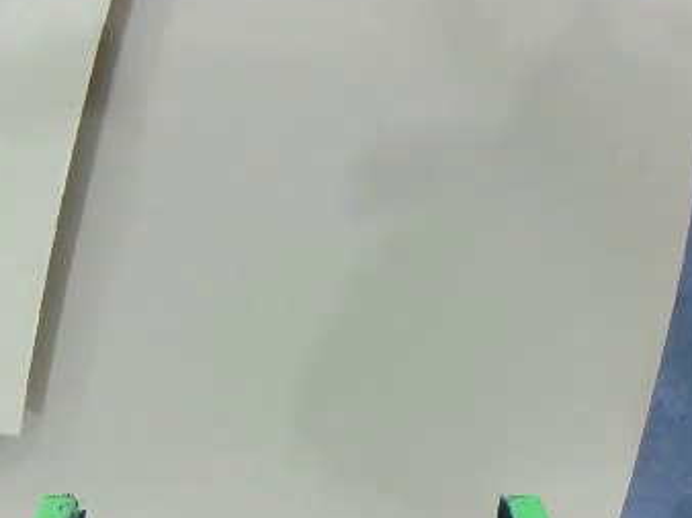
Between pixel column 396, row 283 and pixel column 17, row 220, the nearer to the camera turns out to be pixel column 17, row 220.
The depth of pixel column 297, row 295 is 14.8in.
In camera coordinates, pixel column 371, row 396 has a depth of 14.9in.
